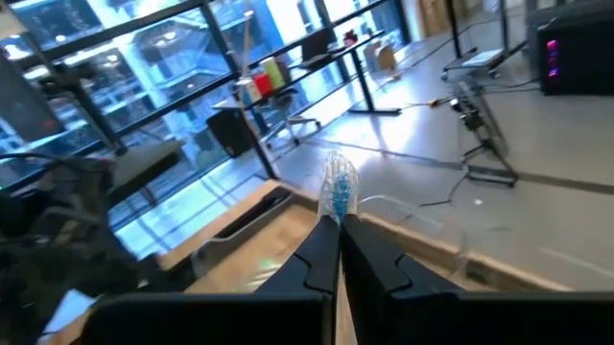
A straight line from the surface at column 257, row 13 to the surface at column 22, row 113 would be 3.29 meters long.
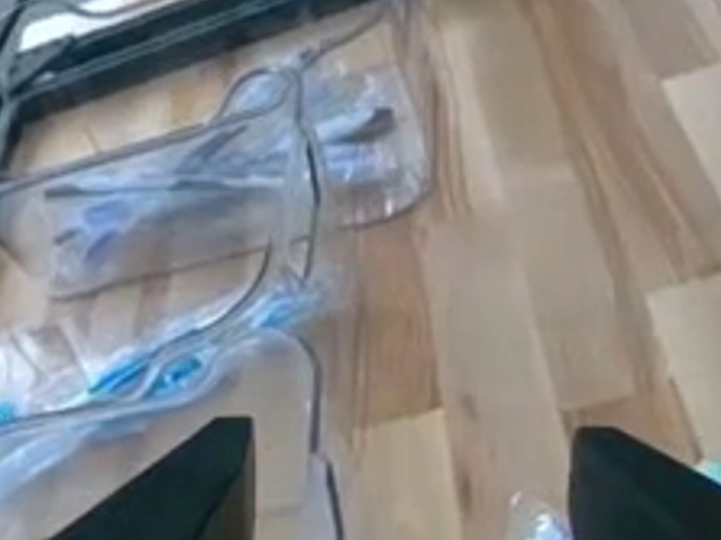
A straight line from the surface at column 347, row 428 to the surface at column 383, row 273 would be 0.09 meters long.
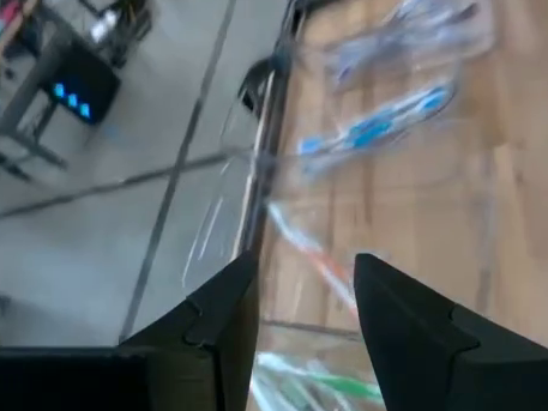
A straight line from the surface at column 132, row 156 to the surface at column 423, row 201 would be 2.71 meters long.
